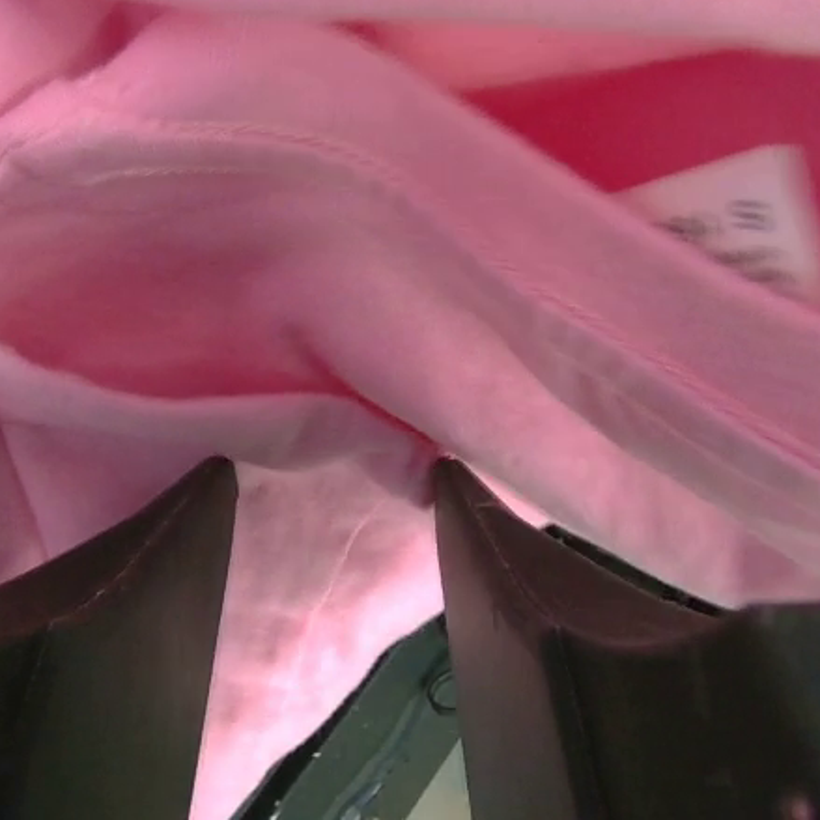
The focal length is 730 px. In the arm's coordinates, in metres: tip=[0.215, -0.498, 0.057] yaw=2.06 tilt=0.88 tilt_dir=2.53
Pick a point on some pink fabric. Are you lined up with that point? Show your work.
Pink fabric: at (107, 230)
Where the gripper would land if lowered straight down: (332, 472)
Gap right in the image ≈ -0.037 m
Gap up in the image ≈ 0.059 m
Image right, in the arm's axes = (cos(yaw), sin(yaw)) = (cos(2.06), sin(2.06)) = (-0.470, 0.883)
Image up, in the arm's axes = (-sin(yaw), cos(yaw)) = (-0.883, -0.470)
Move = gap right × image right + gap up × image up = -0.037 × (-0.470, 0.883) + 0.059 × (-0.883, -0.470) = (-0.035, -0.060) m
New position = tip + move = (0.215, -0.498) + (-0.035, -0.060) = (0.180, -0.558) m
Length of the move = √((-0.035)² + (-0.060)²) = 0.069 m
Lined up (within 0.02 m)? 0.069 ≥ 0.02, so no
